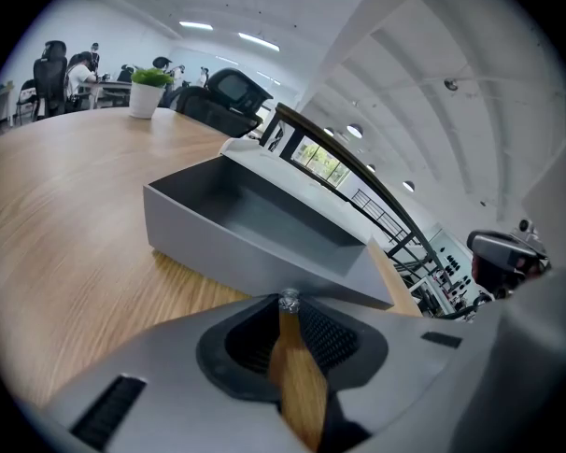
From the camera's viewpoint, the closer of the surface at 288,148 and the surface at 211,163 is the surface at 211,163.
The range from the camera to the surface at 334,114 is 446 cm.
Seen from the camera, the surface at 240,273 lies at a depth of 11 cm.
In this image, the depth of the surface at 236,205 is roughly 20 cm.
